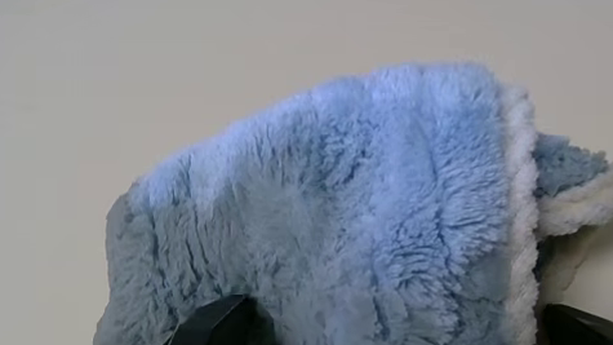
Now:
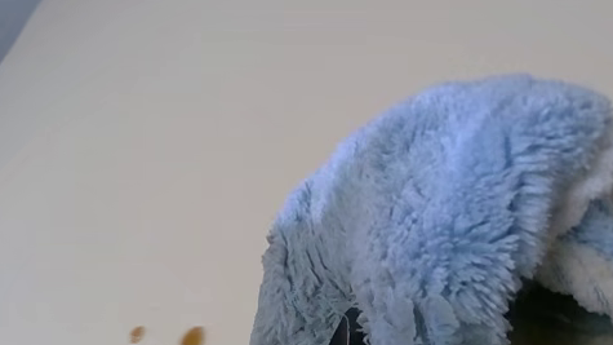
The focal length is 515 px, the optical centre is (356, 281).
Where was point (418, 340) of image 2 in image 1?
moved
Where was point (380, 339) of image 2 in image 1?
moved
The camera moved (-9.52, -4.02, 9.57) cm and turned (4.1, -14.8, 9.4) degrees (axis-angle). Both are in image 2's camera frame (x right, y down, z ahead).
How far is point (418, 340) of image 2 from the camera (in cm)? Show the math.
Match in image 1: it moved, so can't triangulate
Estimated depth: about 8.6 cm
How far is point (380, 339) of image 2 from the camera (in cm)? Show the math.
Match in image 1: it moved, so can't triangulate
Estimated depth: about 8.9 cm
